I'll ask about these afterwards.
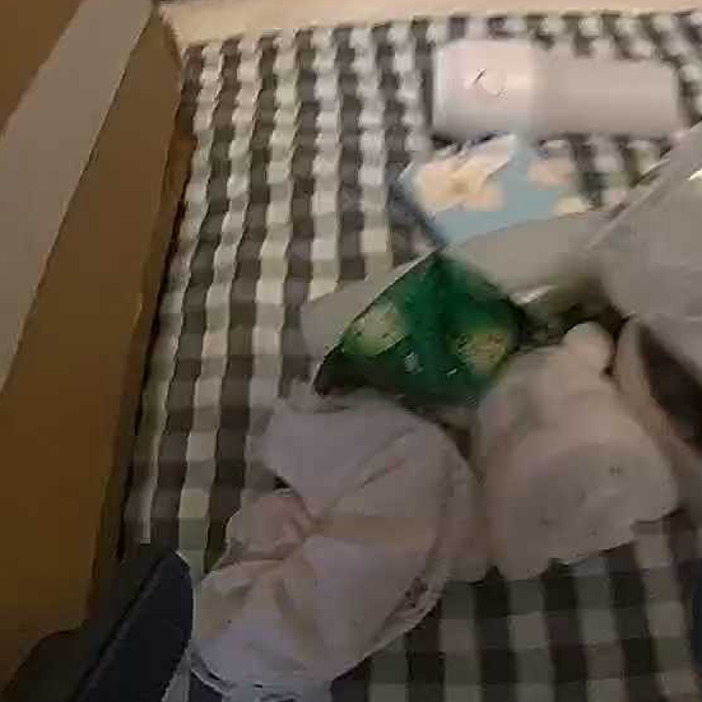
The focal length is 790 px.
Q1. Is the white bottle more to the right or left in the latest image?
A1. right

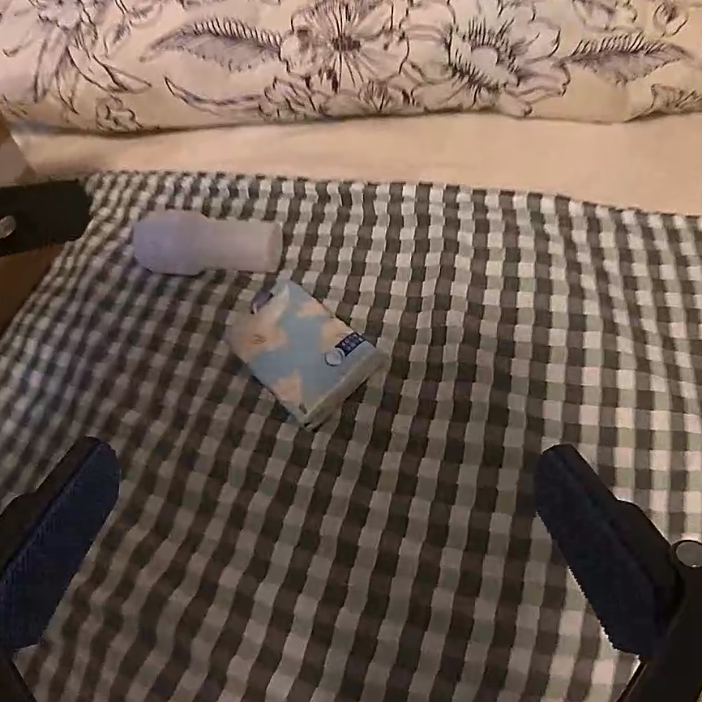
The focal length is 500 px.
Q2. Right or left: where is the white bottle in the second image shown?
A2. left

